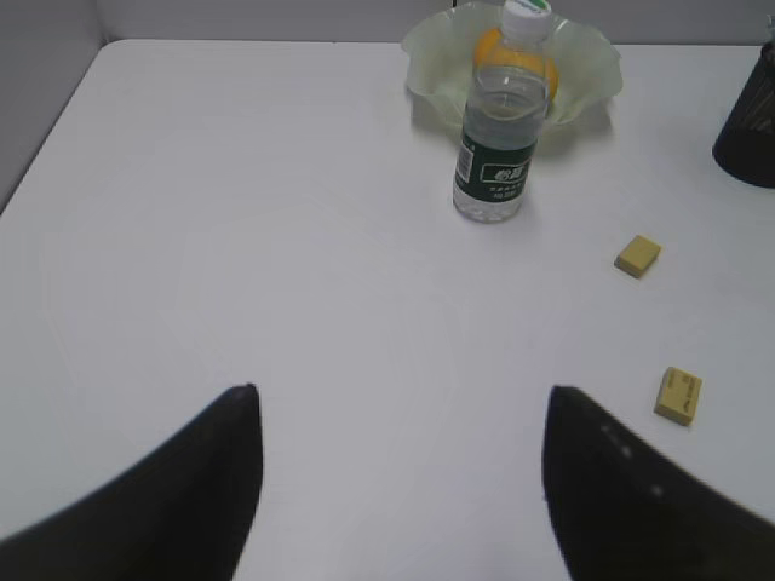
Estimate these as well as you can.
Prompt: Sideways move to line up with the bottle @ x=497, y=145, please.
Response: right by 3 inches

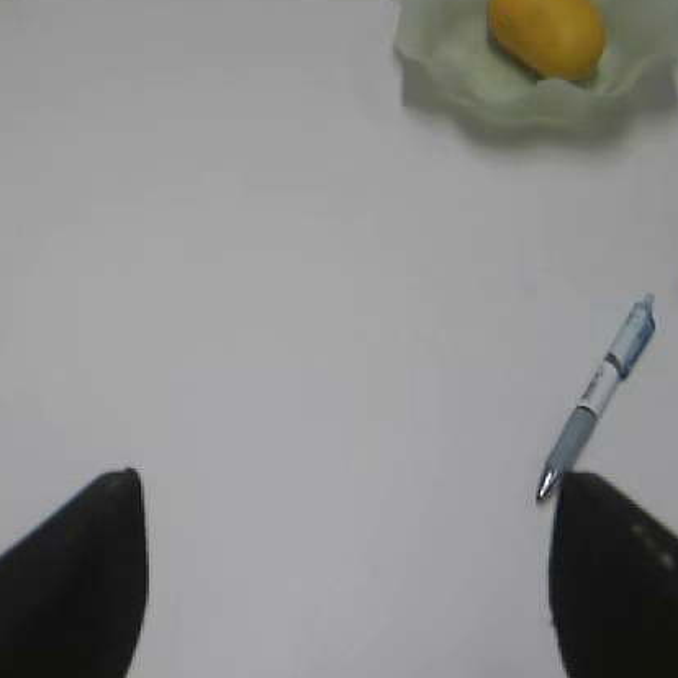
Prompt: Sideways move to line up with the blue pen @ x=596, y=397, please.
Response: right by 5 inches

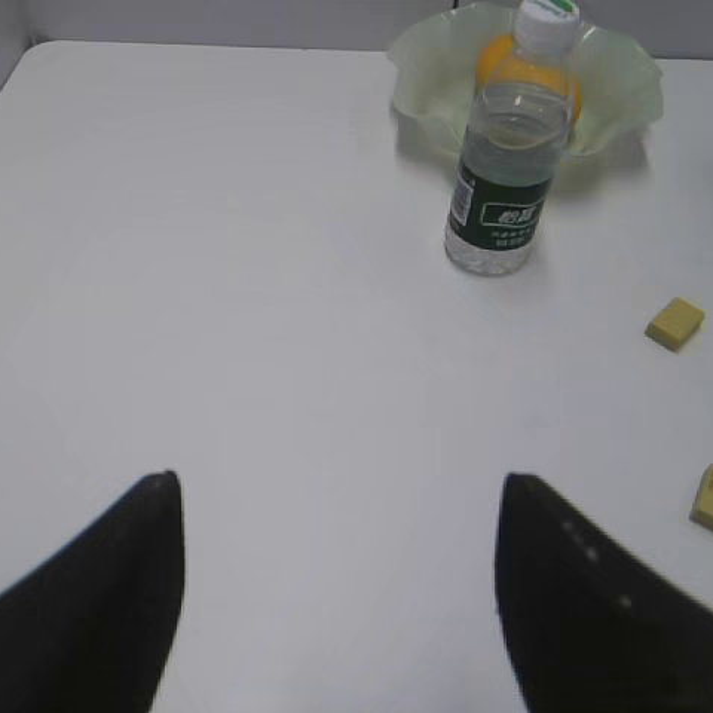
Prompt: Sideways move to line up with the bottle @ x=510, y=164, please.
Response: right by 4 inches

